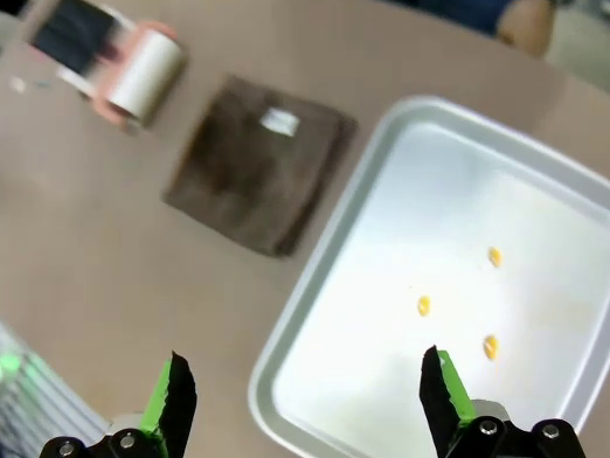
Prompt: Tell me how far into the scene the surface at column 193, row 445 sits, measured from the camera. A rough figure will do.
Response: About 40 cm.

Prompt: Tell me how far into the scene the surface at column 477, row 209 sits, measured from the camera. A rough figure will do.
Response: About 39 cm.

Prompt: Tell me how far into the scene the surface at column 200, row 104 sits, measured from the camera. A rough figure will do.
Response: About 49 cm.

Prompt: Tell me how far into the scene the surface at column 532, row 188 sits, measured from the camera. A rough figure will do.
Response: About 38 cm.

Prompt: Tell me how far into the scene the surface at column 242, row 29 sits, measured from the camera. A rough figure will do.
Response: About 50 cm.

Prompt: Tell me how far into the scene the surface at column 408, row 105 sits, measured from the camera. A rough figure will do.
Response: About 40 cm.

